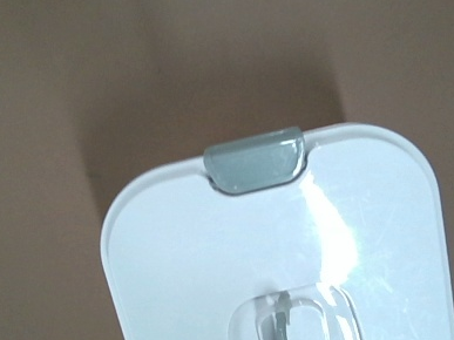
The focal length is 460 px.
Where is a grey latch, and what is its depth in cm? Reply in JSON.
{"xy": [253, 163], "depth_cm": 29.2}
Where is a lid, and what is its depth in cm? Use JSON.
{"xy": [279, 253], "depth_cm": 31.2}
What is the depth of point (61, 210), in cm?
45.5
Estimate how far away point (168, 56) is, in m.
0.425
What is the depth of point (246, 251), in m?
0.310
